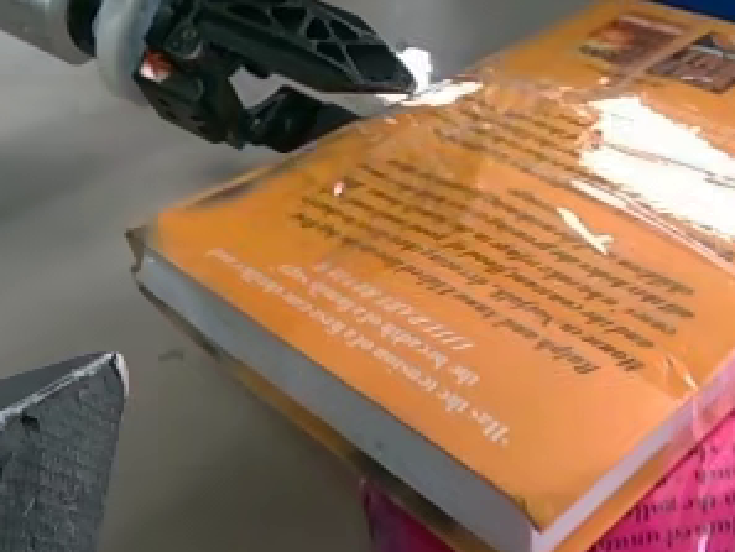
Input: what depth is the spot at pixel 525,268 at
Measure in millimeters. Leave out the unit.
Output: 235
Input: Depth check: is the spot at pixel 102,474 in front of the spot at pixel 694,513 from the camera's point of view? Answer yes or no.
Output: Yes.
Input: Where along the depth axis is the spot at pixel 639,152, counting from the camera in millimeters? Leave out the unit.
Output: 273
Input: Please tell me the depth of the spot at pixel 295,115 as seen from the camera. Measure in millimeters. Leave out the unit.
Output: 374
Input: Estimate the camera's range to the spot at pixel 451,422. Measure in millimeters. Leave out the unit.
Output: 197
Input: What depth does the camera see the spot at pixel 409,466 at in millimeters? Leave out the unit.
Output: 204
Input: how far apart the spot at pixel 525,268 and the spot at pixel 451,422
Measure in millimeters. Leave out the unit.
Output: 53
